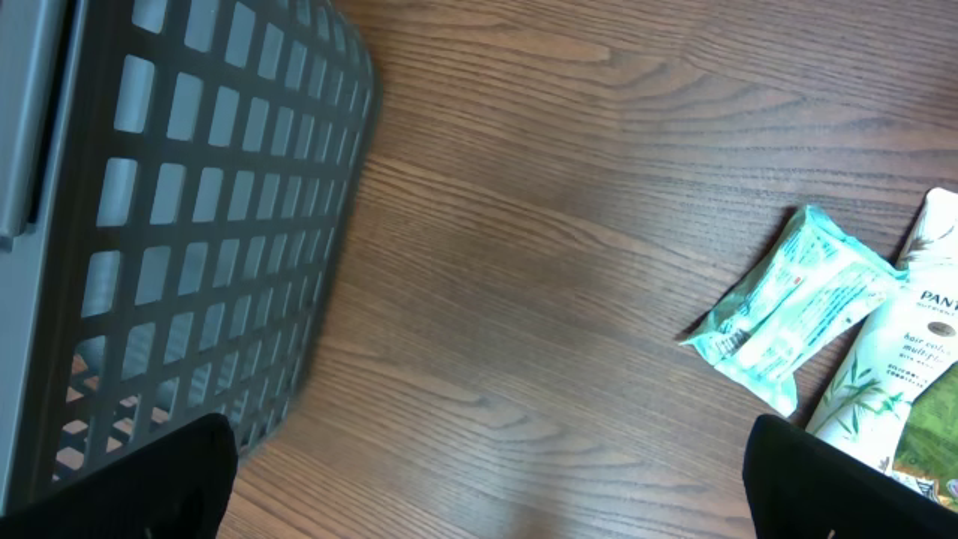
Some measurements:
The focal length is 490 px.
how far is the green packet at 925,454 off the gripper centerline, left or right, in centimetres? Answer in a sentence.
Measured sideways from the fingers, the position of the green packet at 925,454 is 28.1 cm right.

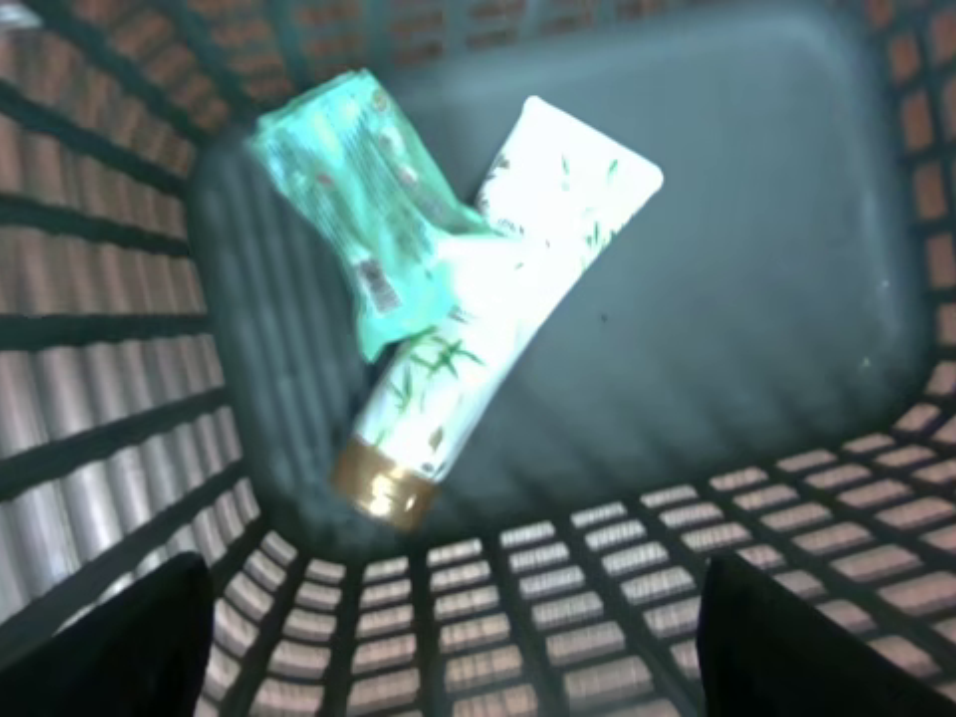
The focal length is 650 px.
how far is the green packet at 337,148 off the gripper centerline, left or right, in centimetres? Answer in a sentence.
Measured sideways from the fingers, the position of the green packet at 337,148 is 4.9 cm left.

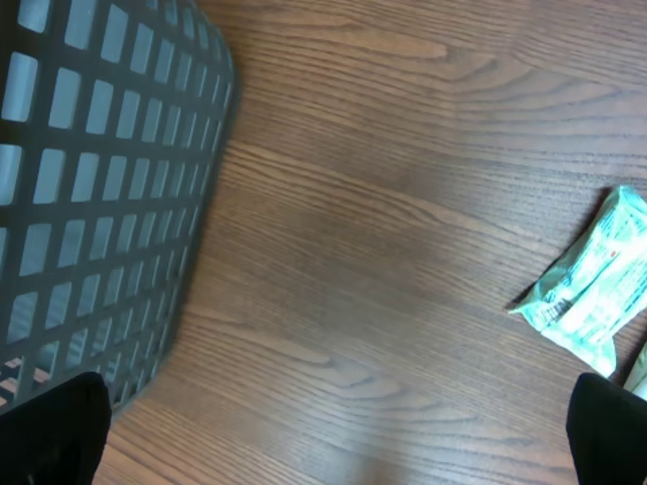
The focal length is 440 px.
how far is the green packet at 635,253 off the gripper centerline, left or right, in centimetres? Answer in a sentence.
Measured sideways from the fingers, the position of the green packet at 635,253 is 21.8 cm right.

